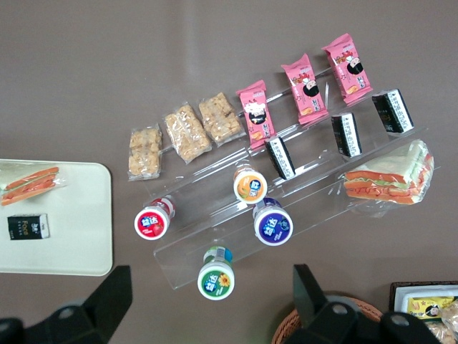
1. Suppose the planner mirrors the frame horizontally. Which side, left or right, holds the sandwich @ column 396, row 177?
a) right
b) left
b
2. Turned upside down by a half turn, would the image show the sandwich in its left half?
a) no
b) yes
b
